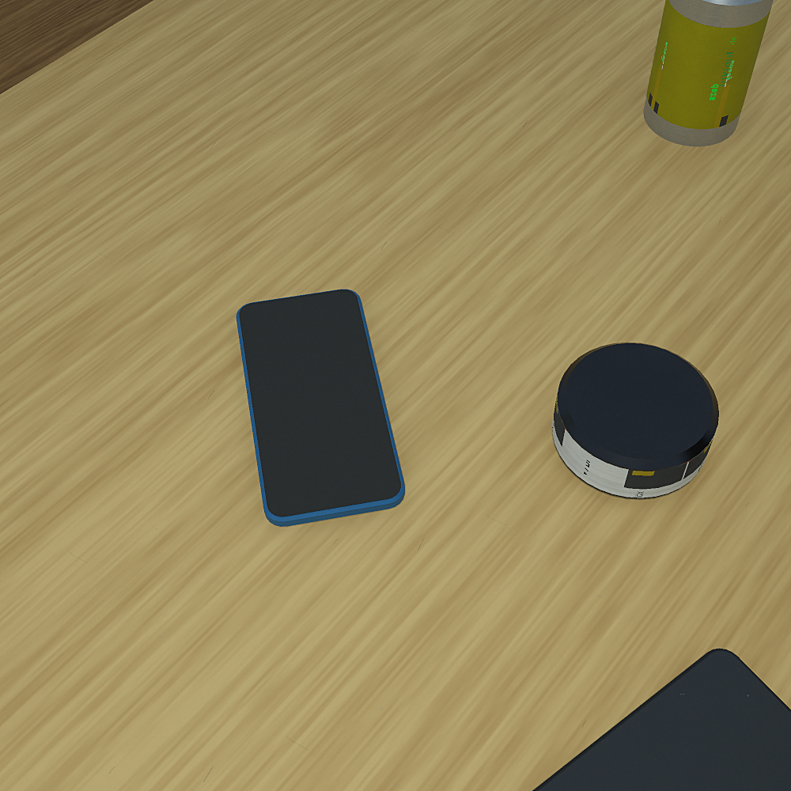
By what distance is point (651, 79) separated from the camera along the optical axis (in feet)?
2.492

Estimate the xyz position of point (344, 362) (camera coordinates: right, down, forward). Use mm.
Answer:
(-29, -19, 642)

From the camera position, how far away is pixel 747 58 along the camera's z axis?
2.346ft

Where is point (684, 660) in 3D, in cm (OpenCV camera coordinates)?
(13.9, 12.8, 53.8)

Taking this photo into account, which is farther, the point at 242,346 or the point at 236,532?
the point at 242,346

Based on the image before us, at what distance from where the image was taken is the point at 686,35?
70.6 centimetres

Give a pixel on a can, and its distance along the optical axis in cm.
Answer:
(634, 420), 58.2 cm

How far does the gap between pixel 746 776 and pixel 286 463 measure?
272 millimetres

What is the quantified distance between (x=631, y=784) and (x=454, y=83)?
0.512 m

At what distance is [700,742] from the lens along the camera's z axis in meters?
0.505

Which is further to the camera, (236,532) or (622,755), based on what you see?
(236,532)

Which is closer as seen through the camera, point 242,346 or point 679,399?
point 679,399

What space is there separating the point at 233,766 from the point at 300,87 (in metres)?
0.494

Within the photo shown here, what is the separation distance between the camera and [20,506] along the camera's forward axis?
59.5 centimetres

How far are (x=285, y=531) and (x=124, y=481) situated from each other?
95 mm

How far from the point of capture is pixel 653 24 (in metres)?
0.851

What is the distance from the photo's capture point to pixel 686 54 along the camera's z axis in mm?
714

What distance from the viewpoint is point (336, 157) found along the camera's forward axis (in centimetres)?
76.2
